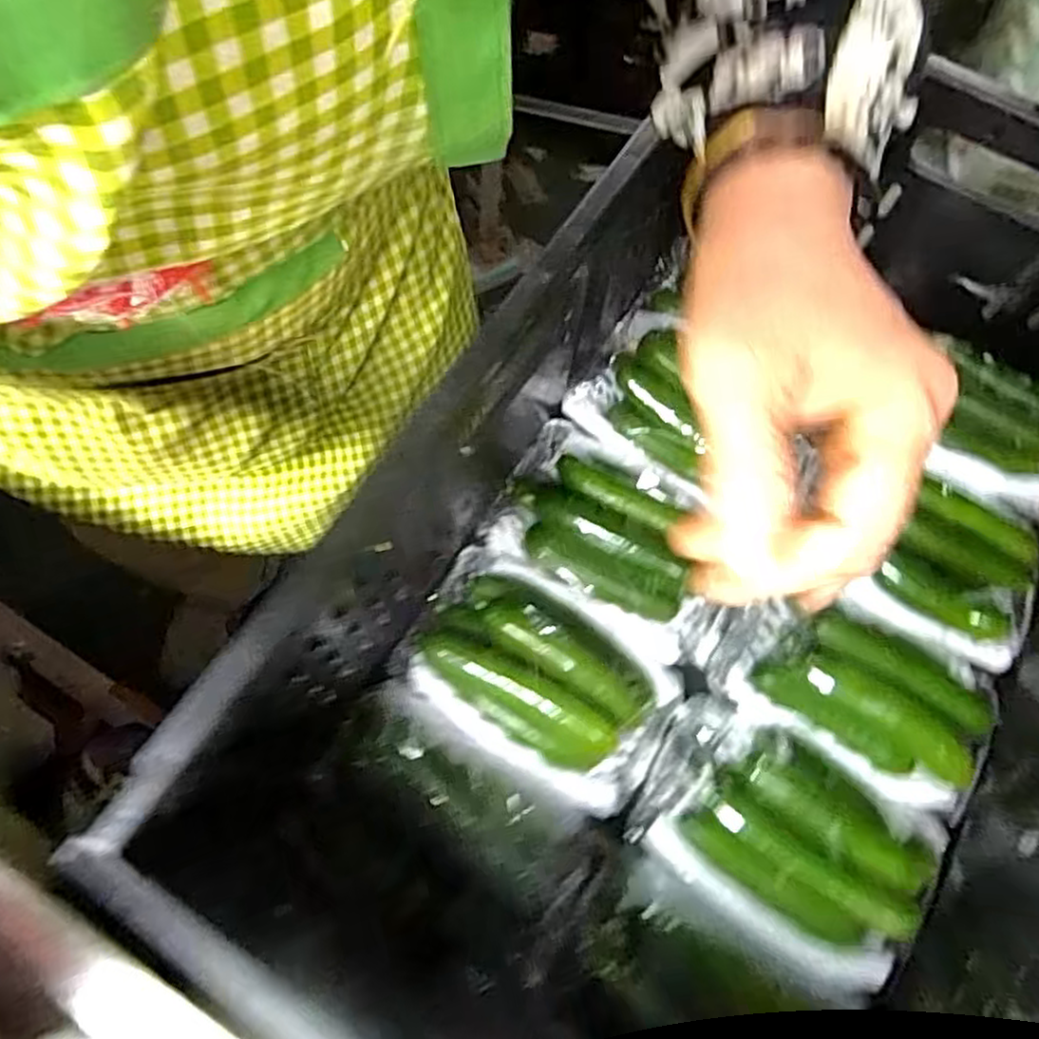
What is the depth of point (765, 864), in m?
0.408
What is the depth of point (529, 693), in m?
0.441
